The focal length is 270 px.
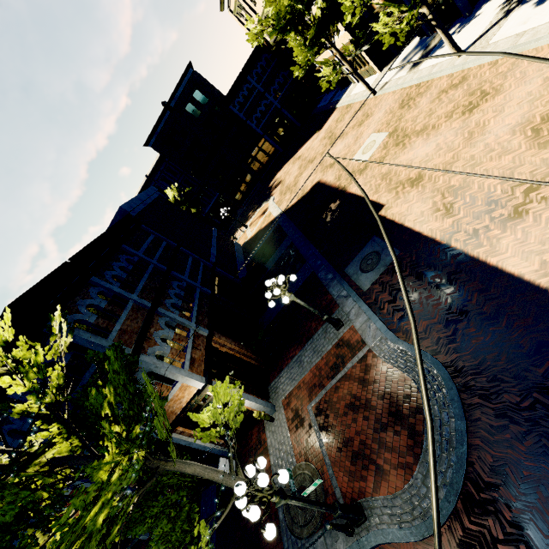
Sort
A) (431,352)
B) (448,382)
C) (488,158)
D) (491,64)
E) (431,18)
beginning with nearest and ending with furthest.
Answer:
(448,382) → (431,352) → (488,158) → (491,64) → (431,18)

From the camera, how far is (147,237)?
57.2ft

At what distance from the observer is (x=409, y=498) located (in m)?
6.31

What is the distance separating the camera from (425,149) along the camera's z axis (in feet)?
40.9

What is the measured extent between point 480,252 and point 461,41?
1385cm

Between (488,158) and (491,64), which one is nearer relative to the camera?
(488,158)

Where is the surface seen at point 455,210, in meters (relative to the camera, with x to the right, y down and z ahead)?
(6.20, -2.20, 9.43)

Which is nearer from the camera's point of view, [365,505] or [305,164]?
[365,505]

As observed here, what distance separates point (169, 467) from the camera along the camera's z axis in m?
6.70

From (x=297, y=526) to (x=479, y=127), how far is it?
49.3ft

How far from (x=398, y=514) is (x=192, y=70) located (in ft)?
141

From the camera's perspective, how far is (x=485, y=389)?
6242mm

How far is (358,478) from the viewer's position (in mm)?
7383

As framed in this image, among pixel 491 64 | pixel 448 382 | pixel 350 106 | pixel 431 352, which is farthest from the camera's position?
pixel 350 106

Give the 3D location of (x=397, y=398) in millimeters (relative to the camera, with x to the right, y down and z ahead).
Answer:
(3465, 3489, 7727)

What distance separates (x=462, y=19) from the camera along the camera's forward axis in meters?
15.5

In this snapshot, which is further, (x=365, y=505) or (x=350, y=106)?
(x=350, y=106)

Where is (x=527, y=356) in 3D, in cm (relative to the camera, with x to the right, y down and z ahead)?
(547, 177, 595)

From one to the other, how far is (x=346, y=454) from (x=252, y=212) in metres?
30.1

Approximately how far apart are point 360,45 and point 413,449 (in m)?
24.1

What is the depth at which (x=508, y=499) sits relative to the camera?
202 inches

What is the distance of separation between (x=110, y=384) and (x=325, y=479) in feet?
21.8

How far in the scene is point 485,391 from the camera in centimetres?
623
